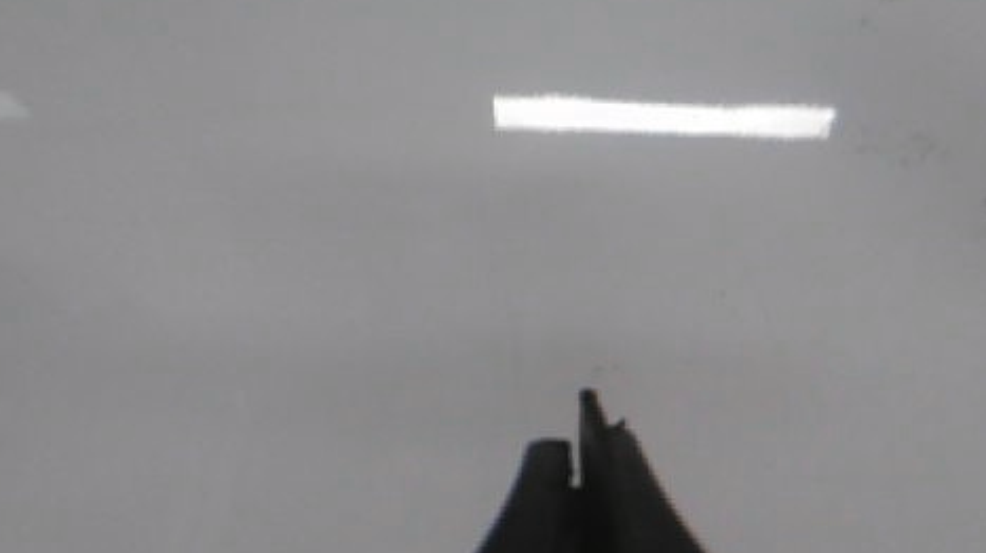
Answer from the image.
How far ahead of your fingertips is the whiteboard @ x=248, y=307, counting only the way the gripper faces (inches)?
I'd say 10.0in.
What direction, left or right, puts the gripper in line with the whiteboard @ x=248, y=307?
Left for the whiteboard @ x=248, y=307.
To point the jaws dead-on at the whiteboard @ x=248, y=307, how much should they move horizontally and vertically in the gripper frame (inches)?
Shift 4.9in to the left and 3.6in down.
